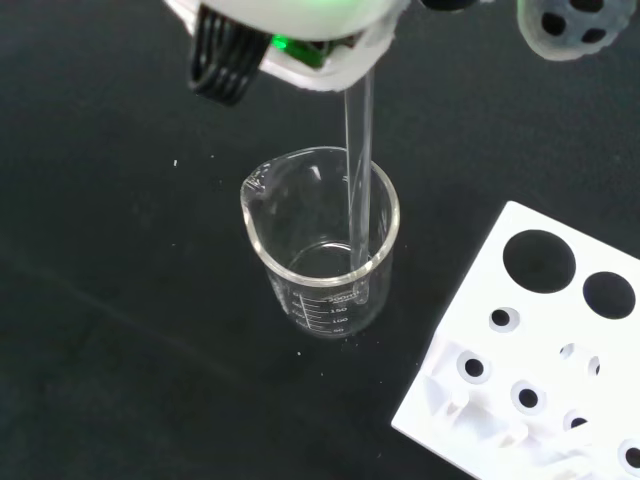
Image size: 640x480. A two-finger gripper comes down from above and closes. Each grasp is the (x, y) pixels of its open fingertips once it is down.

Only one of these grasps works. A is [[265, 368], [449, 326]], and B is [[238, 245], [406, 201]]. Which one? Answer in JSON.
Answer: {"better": "B", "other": "misses"}

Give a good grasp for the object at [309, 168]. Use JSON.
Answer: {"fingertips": [[233, 255], [419, 220]]}

